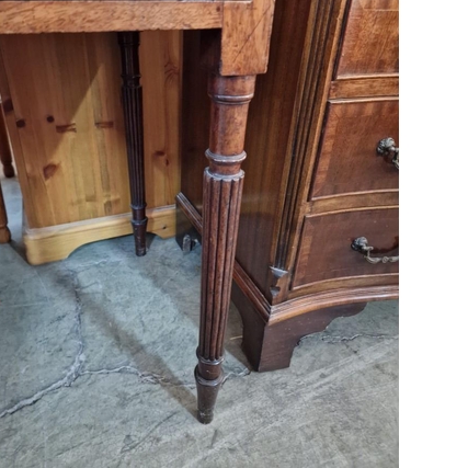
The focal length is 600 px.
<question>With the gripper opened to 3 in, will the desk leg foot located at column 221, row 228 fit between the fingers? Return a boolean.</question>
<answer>true</answer>
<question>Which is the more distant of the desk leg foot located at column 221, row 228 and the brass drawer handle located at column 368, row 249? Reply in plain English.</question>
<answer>The brass drawer handle is deeper.</answer>
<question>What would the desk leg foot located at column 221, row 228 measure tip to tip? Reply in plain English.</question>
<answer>Probably 18.4 in.</answer>
